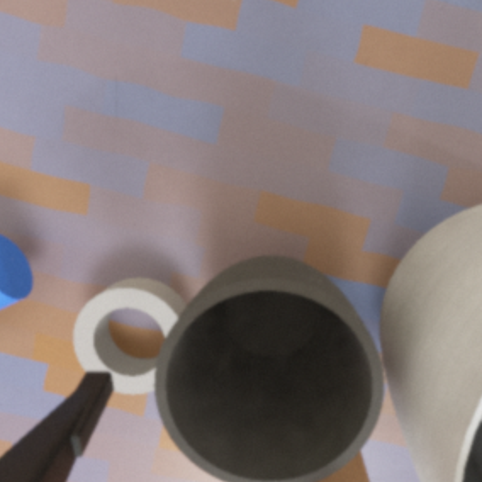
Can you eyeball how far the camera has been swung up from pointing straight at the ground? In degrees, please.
10 deg
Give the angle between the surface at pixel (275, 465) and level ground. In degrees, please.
90 deg
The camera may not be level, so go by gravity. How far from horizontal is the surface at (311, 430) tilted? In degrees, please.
88 deg
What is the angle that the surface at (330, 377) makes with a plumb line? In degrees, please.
7 deg
